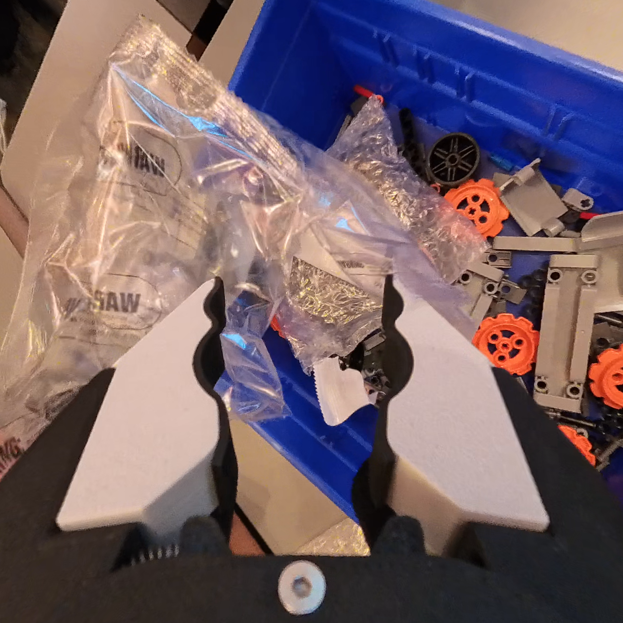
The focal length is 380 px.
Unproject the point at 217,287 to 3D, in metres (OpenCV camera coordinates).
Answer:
(-0.031, -0.008, 0.123)

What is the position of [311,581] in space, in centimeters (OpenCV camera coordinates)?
(0.0, 3.6, 5.0)

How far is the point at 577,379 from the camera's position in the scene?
0.218 metres

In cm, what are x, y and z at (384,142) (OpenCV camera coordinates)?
(4.6, -10.7, 25.0)

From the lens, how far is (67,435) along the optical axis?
7.3cm

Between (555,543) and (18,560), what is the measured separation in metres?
0.079

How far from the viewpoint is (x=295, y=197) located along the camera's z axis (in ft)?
0.488

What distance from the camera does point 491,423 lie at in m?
0.077

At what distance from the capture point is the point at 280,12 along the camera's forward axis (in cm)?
19.6

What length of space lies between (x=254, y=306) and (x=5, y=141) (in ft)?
6.592

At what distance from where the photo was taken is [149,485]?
0.064 metres

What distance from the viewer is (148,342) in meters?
0.098

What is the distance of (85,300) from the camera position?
15.2cm

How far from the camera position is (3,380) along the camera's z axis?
137 millimetres
